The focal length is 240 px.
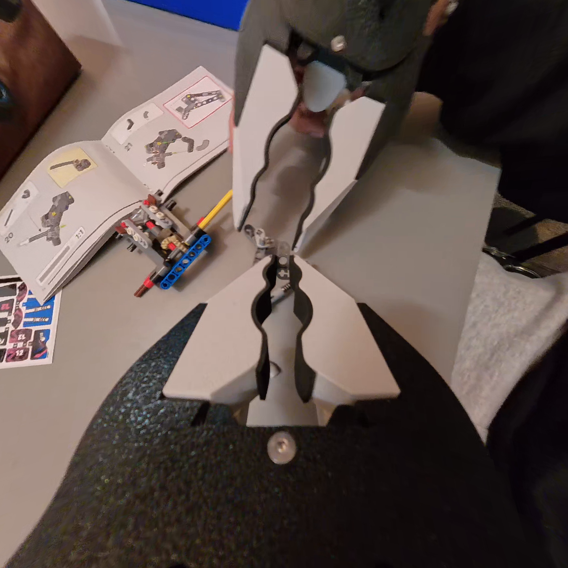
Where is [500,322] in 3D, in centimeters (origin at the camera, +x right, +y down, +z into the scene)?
(22.7, 4.0, 25.0)

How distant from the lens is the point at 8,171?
23.8 centimetres

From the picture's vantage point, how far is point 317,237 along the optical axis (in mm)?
209

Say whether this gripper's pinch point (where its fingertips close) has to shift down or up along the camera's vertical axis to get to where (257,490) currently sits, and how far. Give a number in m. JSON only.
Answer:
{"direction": "down", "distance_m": 0.053}

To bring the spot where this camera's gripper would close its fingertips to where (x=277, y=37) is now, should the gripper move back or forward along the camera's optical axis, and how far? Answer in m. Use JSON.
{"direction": "back", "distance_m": 0.031}

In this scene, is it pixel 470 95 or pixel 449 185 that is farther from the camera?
pixel 449 185

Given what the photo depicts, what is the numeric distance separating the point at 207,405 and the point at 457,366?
27.3 cm

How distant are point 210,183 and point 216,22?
0.673ft

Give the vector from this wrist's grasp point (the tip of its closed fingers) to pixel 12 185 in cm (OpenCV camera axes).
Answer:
(-26.6, -8.3, 8.1)

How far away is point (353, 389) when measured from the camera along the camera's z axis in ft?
0.214

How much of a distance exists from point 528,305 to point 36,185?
0.498 m

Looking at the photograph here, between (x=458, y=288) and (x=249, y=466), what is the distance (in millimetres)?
211

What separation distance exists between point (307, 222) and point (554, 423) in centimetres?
25.0

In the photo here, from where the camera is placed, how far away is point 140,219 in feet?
0.653

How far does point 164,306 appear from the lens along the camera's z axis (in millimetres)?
200

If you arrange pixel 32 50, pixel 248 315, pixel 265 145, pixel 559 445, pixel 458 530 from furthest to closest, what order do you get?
pixel 32 50, pixel 559 445, pixel 265 145, pixel 248 315, pixel 458 530

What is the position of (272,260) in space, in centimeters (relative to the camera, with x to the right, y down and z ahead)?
(-0.6, -1.3, 12.9)

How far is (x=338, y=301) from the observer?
0.098 meters

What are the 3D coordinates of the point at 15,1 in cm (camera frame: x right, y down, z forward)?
(-22.7, -23.9, 20.2)

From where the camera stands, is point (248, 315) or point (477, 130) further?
point (477, 130)

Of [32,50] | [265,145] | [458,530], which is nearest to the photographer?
[458,530]

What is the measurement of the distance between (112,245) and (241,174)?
147 mm

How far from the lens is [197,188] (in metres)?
0.226

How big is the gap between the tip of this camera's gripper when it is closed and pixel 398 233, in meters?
0.116

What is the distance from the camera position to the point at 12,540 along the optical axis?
16.5 cm

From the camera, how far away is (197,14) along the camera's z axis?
0.885 ft

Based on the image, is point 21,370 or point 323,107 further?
point 21,370
